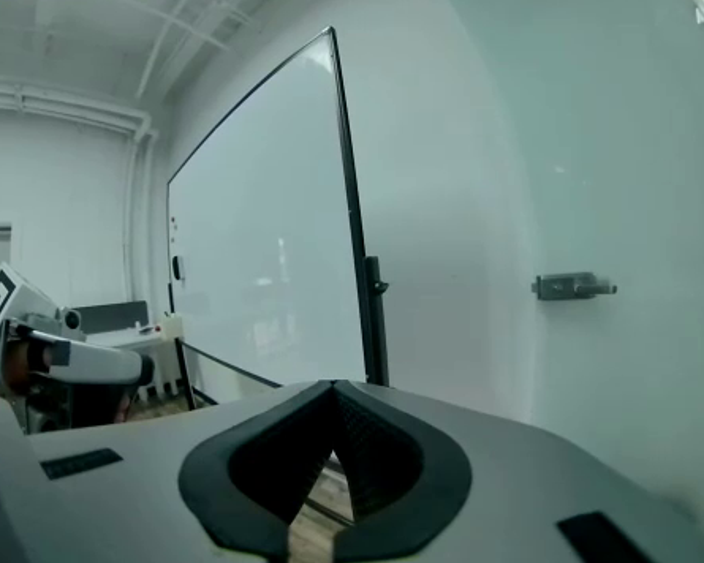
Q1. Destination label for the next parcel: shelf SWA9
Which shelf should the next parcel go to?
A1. The next parcel should go to shelf SWA9.

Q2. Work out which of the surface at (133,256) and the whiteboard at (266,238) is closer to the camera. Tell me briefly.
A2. The whiteboard at (266,238), by the look of it.

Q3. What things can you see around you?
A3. I can see a whiteboard with a dark frame, a handle-like metal fitting, white pipes, some white and black equipment on the left, and my gripper's dark fingers.

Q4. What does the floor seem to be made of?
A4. The floor looks like it's made of wood or a wood-look material.

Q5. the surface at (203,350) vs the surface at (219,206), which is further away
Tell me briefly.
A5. The surface at (203,350), I'd say.

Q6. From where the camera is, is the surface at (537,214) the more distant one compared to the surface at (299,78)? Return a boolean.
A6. True

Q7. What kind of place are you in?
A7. I'm in an indoor room with pale walls and pipes running near the ceiling.

